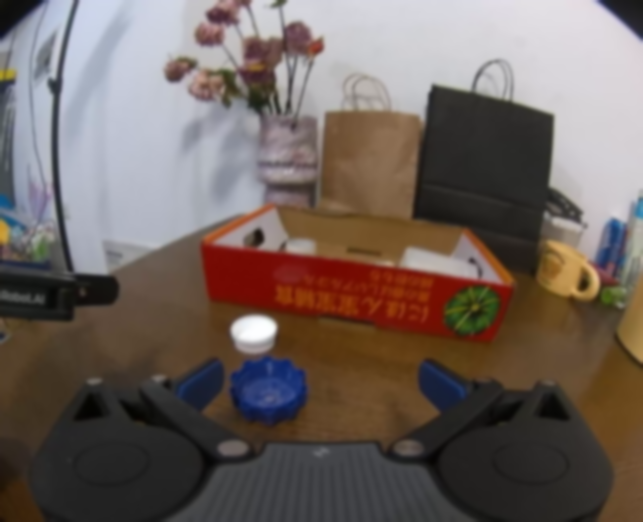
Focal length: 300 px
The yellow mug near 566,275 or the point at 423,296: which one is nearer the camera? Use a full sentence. In the comparison between the yellow mug near 566,275 and the point at 423,296, the closer to the camera is the point at 423,296.
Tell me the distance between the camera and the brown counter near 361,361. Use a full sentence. The camera is separated from the brown counter near 361,361 by 24.9 cm.
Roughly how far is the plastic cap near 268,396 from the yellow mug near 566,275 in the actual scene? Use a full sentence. A string stretched from the plastic cap near 268,396 to the yellow mug near 566,275 would measure 50.3 cm.
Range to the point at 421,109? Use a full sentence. The camera is separated from the point at 421,109 by 52.1 cm.
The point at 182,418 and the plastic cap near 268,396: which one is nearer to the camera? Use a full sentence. Of the point at 182,418 and the plastic cap near 268,396, the lower depth value goes to the point at 182,418.
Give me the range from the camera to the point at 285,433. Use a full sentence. In this image, the depth of the point at 285,433 is roughly 17.8 cm.
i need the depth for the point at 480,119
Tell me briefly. The camera depth at the point at 480,119 is 41.3 cm.
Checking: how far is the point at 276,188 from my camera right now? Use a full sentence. The distance from the camera to the point at 276,188 is 58.2 cm.
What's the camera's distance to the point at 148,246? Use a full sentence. From the lens, the point at 148,246 is about 91.6 cm away.
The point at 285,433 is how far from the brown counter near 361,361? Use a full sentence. The estimated distance from the point at 285,433 to the brown counter near 361,361 is 9.7 cm.
